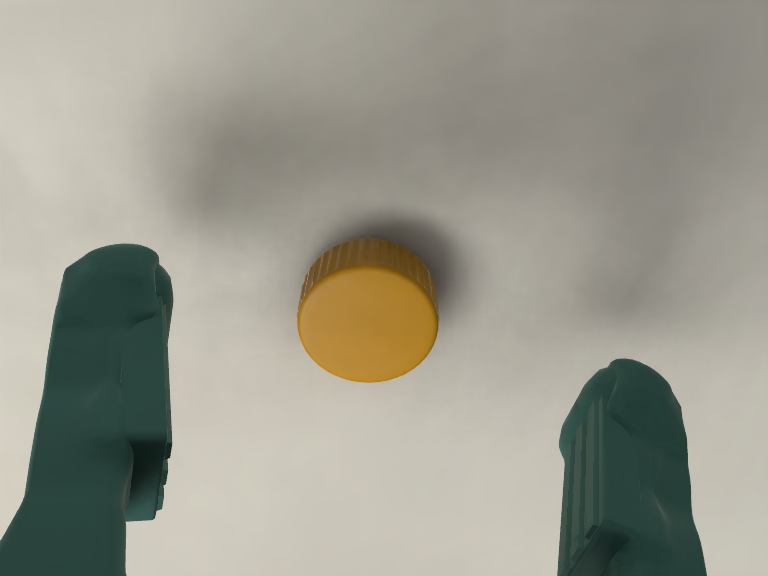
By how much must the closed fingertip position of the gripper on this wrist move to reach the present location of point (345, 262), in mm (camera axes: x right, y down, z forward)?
(-7, -16, 6)

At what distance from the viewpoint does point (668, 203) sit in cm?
13.2

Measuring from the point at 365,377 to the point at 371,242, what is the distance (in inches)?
1.09

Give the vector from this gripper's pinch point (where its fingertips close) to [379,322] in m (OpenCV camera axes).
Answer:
(0.000, -0.005, 0.009)

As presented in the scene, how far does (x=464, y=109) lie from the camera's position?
0.122 metres

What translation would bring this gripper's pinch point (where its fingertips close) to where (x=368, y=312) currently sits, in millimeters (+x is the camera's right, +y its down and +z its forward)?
(-2, -7, 8)

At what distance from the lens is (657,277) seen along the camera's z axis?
5.53 inches

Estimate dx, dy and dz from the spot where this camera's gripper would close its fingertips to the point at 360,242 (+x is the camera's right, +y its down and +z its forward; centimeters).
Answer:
(-0.4, -2.0, 1.1)

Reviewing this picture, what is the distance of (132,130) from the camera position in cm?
12.4

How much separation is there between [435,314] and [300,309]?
2.6 centimetres

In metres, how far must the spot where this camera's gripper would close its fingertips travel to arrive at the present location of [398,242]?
0.025

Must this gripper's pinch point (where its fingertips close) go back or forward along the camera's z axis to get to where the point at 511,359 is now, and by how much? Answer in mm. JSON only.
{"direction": "forward", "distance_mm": 29}

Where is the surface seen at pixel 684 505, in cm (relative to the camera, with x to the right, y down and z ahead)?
(4.4, 3.2, 10.0)

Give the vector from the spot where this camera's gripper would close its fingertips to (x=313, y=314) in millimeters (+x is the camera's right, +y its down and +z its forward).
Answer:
(-13, -6, 8)

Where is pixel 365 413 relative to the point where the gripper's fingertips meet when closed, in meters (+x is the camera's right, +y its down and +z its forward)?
(-0.004, 0.018, 0.036)

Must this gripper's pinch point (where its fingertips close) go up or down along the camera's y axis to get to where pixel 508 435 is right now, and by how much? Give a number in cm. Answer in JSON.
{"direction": "down", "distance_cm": 2.4}

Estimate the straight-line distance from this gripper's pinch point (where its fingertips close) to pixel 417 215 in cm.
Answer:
2.9

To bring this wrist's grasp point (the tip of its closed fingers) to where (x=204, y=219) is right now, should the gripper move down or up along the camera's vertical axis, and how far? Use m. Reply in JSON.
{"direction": "up", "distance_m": 0.025}

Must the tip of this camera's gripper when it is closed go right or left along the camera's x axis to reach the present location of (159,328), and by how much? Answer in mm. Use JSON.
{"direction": "left", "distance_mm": 32}
